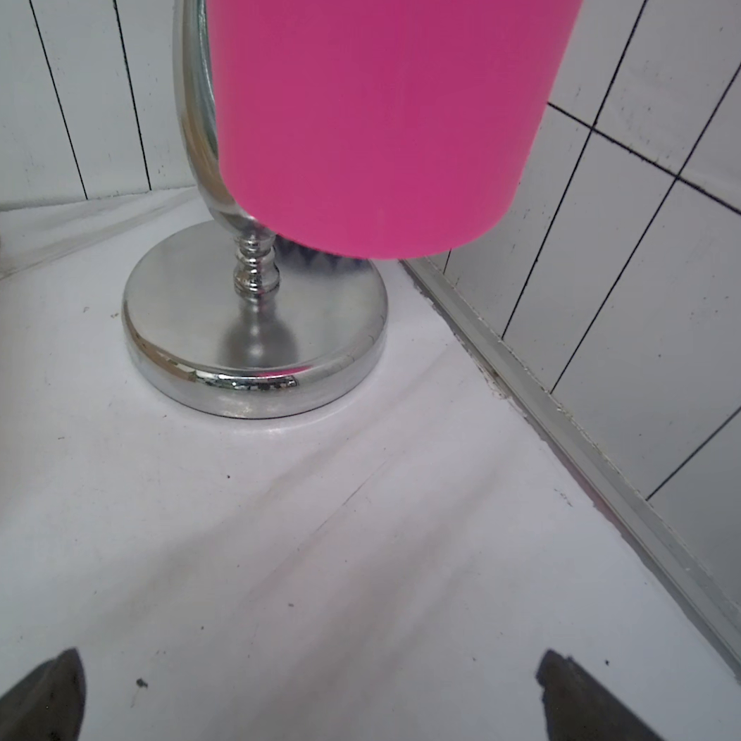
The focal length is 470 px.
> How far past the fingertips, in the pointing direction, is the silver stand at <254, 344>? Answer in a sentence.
I'd say 6.3 in.
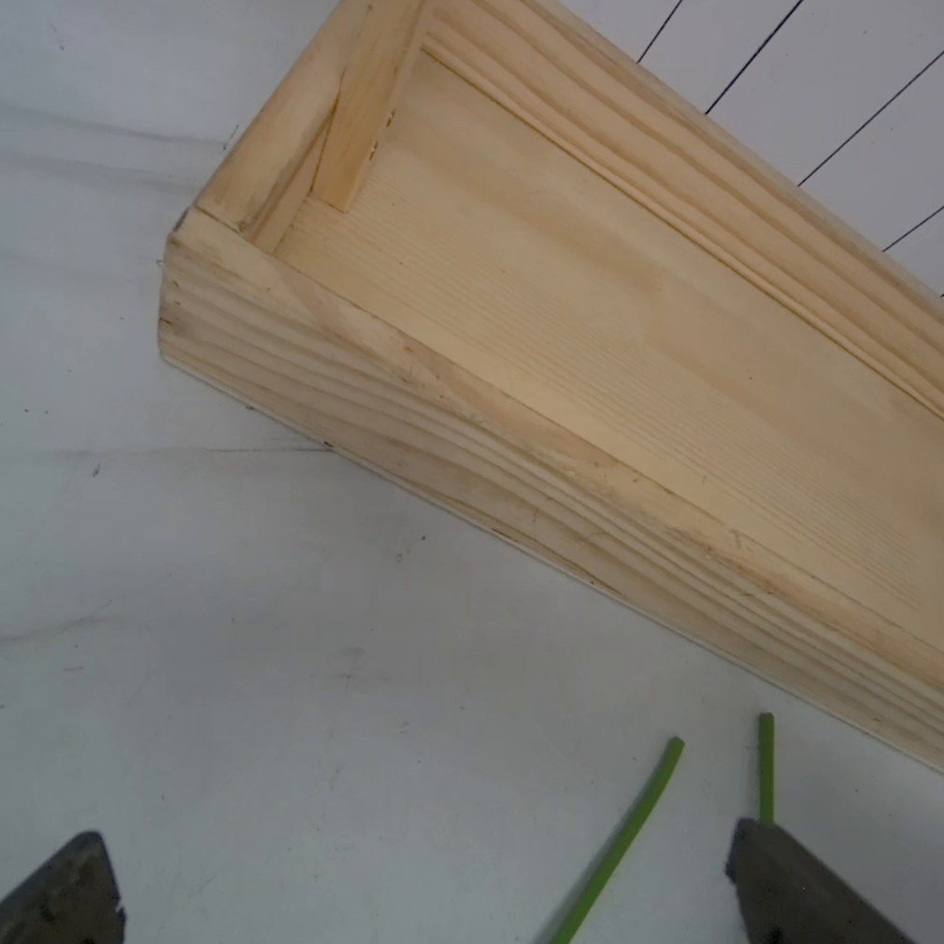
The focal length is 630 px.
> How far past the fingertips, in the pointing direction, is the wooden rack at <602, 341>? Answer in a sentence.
I'd say 8.9 in.
